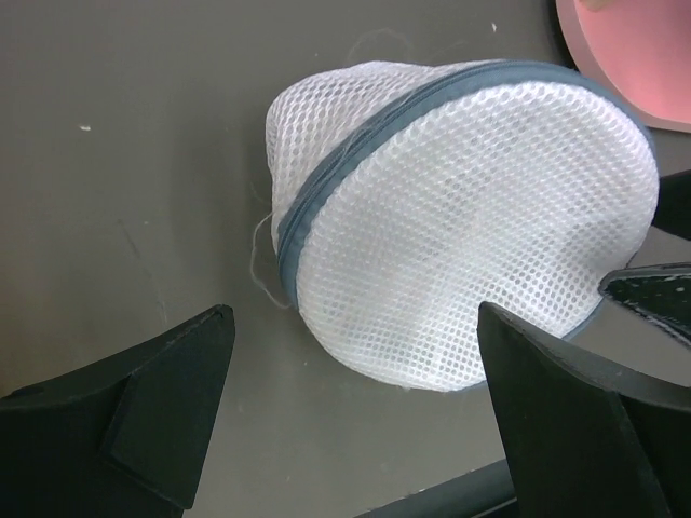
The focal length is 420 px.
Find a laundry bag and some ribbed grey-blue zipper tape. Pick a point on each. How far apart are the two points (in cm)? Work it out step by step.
Laundry bag: pixel (439, 189), depth: about 15.1 cm
Ribbed grey-blue zipper tape: pixel (400, 113), depth: about 13.4 cm
Gap in the image plane: about 2.7 cm
Depth gap = 15.1 - 13.4 = 1.7 cm
Straight-line distance = sqrt(gap in the image plane^2 + depth gap^2) = sqrt(2.7^2 + 1.7^2) = 3.2 cm
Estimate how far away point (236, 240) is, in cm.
22.4
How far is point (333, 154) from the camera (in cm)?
14.4
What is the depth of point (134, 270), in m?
0.204
